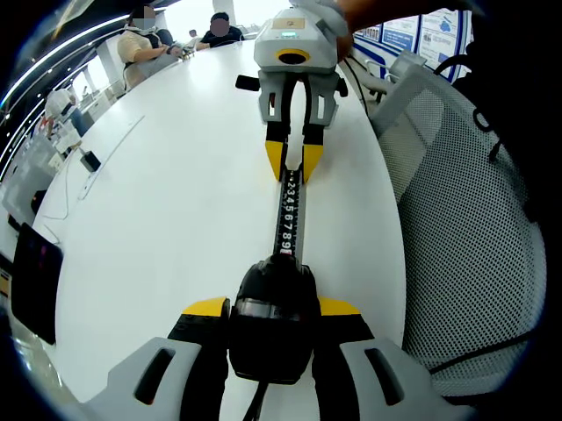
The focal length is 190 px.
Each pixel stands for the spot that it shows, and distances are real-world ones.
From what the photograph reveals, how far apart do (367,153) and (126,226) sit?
0.38 m

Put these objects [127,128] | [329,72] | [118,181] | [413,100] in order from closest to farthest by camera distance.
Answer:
[329,72], [413,100], [118,181], [127,128]

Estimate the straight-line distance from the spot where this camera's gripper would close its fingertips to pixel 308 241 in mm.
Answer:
86

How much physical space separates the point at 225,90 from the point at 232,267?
1.496 feet

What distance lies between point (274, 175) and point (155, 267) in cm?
18.9

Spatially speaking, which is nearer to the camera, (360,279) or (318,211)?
(360,279)

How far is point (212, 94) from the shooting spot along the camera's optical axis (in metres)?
0.40

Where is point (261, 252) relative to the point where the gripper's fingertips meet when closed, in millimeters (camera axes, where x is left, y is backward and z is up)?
(20, -72, 19)

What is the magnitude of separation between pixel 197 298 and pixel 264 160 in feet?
0.64

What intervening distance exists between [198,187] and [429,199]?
316mm

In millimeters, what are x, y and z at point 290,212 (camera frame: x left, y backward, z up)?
(-14, -203, 1)

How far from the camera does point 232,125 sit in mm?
305

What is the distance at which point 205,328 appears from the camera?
7.1 centimetres

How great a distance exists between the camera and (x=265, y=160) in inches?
9.95

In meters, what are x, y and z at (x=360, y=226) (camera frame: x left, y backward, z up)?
(-0.094, -0.195, -0.014)

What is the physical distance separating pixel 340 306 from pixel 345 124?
305 millimetres

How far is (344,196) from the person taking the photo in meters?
0.21

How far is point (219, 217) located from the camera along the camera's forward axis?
21.0cm

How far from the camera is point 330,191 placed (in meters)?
0.22

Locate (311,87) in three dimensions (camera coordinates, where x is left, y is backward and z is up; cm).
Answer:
(-3.6, -16.2, 13.4)

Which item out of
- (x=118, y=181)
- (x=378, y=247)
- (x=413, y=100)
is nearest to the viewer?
(x=378, y=247)

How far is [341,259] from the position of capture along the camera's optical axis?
179 mm

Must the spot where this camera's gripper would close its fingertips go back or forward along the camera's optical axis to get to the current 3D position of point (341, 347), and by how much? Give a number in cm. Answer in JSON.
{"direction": "back", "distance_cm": 5.8}

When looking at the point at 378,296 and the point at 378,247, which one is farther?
the point at 378,247

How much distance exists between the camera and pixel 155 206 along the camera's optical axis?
0.22m

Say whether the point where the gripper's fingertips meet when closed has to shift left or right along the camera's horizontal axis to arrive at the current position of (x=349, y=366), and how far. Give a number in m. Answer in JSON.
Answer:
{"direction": "right", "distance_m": 0.022}

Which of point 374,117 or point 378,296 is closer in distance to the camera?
point 378,296
